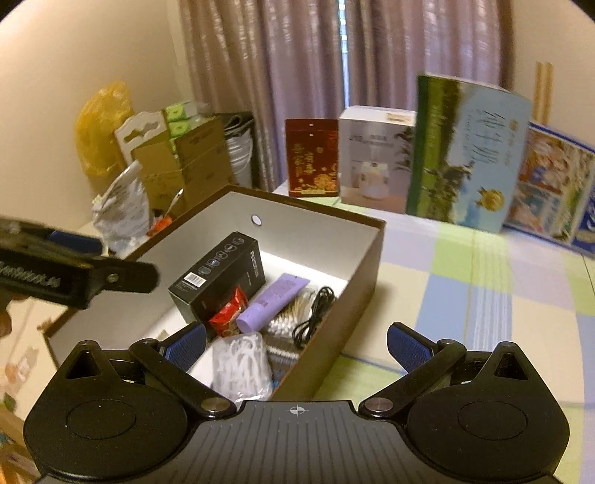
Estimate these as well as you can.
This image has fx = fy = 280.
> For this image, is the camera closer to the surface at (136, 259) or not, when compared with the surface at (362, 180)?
yes
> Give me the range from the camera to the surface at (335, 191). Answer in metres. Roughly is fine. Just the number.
0.57
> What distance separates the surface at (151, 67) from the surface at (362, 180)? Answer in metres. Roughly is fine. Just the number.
1.60
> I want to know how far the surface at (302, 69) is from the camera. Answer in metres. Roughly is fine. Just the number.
1.21
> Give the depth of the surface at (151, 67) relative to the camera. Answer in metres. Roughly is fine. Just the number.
1.22
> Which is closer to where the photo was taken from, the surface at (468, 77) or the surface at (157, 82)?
surface at (468, 77)
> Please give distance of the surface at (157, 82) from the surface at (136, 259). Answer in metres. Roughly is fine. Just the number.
1.63
